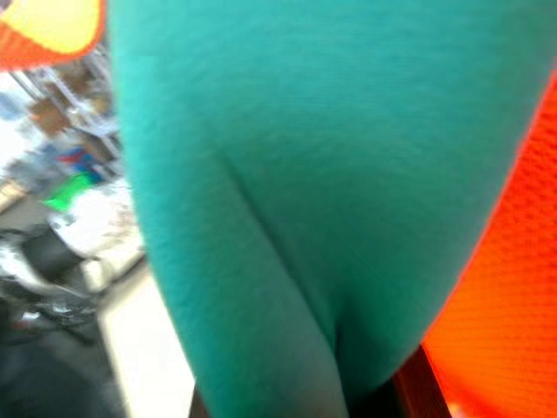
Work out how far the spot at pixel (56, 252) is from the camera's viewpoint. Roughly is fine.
34 cm
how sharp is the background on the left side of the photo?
very blurry
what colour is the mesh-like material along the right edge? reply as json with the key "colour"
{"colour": "orange"}
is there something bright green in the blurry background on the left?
yes, there's a small bright green patch in the background on the left.
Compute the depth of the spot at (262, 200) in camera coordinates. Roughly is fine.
6 cm
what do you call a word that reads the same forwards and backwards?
a palindrome
